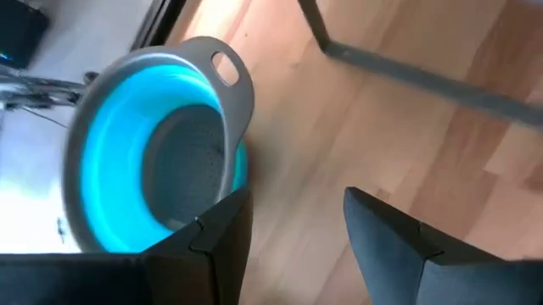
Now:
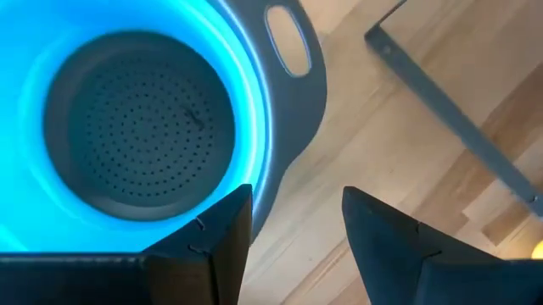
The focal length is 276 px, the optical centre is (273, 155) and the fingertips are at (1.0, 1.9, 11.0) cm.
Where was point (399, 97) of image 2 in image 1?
[370, 85]
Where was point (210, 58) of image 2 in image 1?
[214, 103]
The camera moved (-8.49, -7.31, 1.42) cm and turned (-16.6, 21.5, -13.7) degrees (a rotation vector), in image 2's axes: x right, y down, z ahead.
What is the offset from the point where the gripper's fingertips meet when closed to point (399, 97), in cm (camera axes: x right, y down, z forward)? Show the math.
Same point in image 1: (370, 85)
Lens distortion: small
Corrected for the turn = (370, 85) rotated by (16.6, -21.5, 13.7) degrees = (291, 14)
Disparity in x = 291 − 399 = -108 px
Pixels from centre = 291 − 273 = 18 px
Depth = (focal length × move right − pixels from centre × move ahead) / disparity = (276 × (-8.49) − 18 × 1.42) / (-108) = (-2343.24 − 25.56) / (-108) = -2368.8 / (-108) = 21.9 cm
Right of the camera = (x − centre x) × depth / focal length = (399 − 273) × 21.9 / 276 = 10.0 cm
Down from the camera = (y − centre y) × depth / focal length = (97 − 155) × 21.9 / 276 = -4.6 cm
Offset = (right, down, depth) − fingertips = (10.0, -4.6, 21.9) − (1.0, 1.9, 11.0) = (9.0, -6.5, 10.9) cm
Between the fingers? no
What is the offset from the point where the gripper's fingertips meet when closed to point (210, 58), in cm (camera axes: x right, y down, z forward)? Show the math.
Same point in image 1: (214, 103)
Lens distortion: small
Corrected for the turn = (214, 103) rotated by (16.6, -21.5, 13.7) degrees = (105, -38)
Disparity in x = 105 − 210 = -105 px
Pixels from centre = 105 − 273 = -168 px
Depth = (focal length × move right − pixels from centre × move ahead) / disparity = (276 × (-8.49) − (-168) × 1.42) / (-105) = (-2343.24 − (-238.56)) / (-105) = -2104.68 / (-105) = 20.0 cm
Right of the camera = (x − centre x) × depth / focal length = (210 − 273) × 20.0 / 276 = -4.6 cm
Down from the camera = (y − centre y) × depth / focal length = (58 − 155) × 20.0 / 276 = -7.0 cm
Offset = (right, down, depth) − fingertips = (-4.6, -7.0, 20.0) − (1.0, 1.9, 11.0) = (-5.6, -8.9, 9.0) cm
Between the fingers? no
